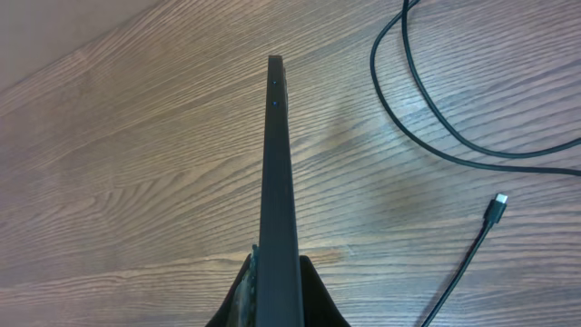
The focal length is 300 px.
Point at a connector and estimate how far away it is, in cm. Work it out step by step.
Location: (497, 205)
Opposite edges: (489, 223), (502, 195)
Span in pixels = √((502 - 489)² + (223 - 195)²) = 31 px
Actual span ≈ 2.9 cm
Distance from the camera = focal length × actual span / span in pixels = 300 × 2.9 / 31 = 28.1 cm
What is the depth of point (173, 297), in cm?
41.4
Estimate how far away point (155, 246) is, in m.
0.427
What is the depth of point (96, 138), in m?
0.475
